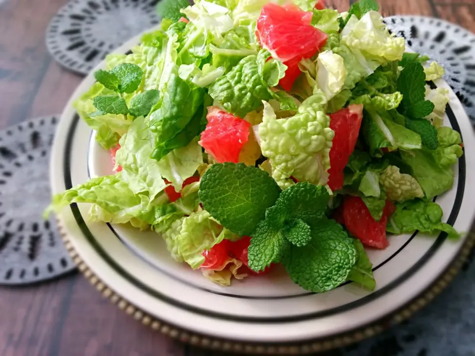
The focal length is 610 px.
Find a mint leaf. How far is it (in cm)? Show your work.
Pixel: (237, 195)
Opposite edges: (200, 182), (270, 206)
Size in the image = sqrt((270 - 200)^2 + (206 - 182)^2) = 74 px
Real size: about 3.3 cm
Distance from the camera = focal length * real size / size in the image = 610 * 3.3 / 74 = 27.2 cm
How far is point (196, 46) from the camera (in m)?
0.303
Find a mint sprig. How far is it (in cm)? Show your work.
Pixel: (280, 225)
Opposite edges: (205, 173), (349, 272)
Size in the image = sqrt((349 - 205)^2 + (272 - 173)^2) = 175 px
Real size: about 7.7 cm
Distance from the camera = focal length * real size / size in the image = 610 * 7.7 / 175 = 26.8 cm
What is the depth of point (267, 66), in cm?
27.5
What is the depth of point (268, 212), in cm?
26.5
